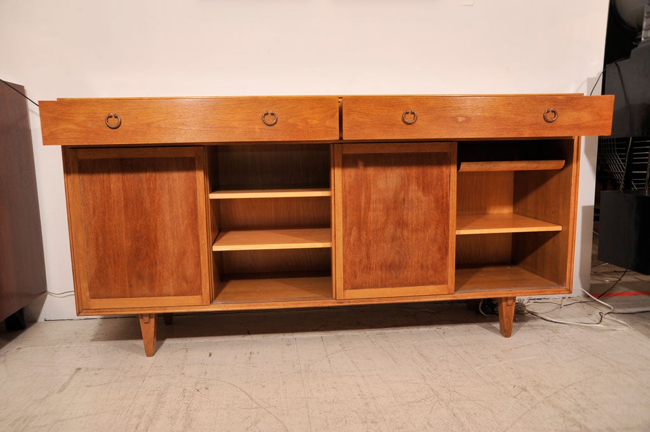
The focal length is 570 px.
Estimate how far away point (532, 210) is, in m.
2.232
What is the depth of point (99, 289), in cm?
191.7
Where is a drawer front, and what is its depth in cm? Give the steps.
Location: (188, 119)
Opposite edges: (43, 122), (336, 119)
Size in the image = sqrt((336 - 43)**2 + (122 - 119)**2) = 293 px
Actual size ~ 91.4 cm
Distance = focal length * actual size / size in the image = 570 * 91.4 / 293 = 177.8 cm
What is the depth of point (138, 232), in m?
1.901
